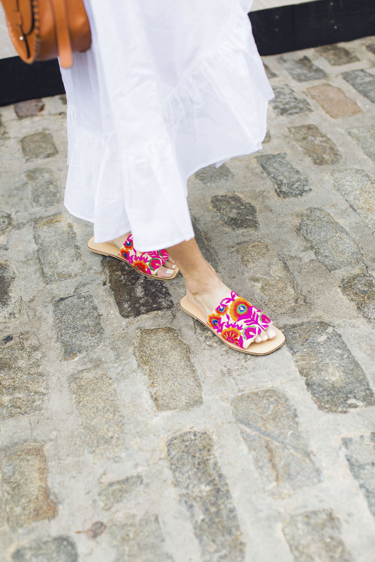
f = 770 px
The granite paving stone at pixel (274, 441) sits 1.44 meters from the camera.
In terms of distance to the camera, between the embroidered slide sandal at pixel (238, 324) and the gray cobblestone at pixel (205, 495) the larger belongs to the embroidered slide sandal.
The camera sees the point at (364, 379) at a depth of 1.52 meters.
The point at (230, 477) is at a depth of 1.39 meters.
The point at (97, 469) is at a depth of 1.42 meters.
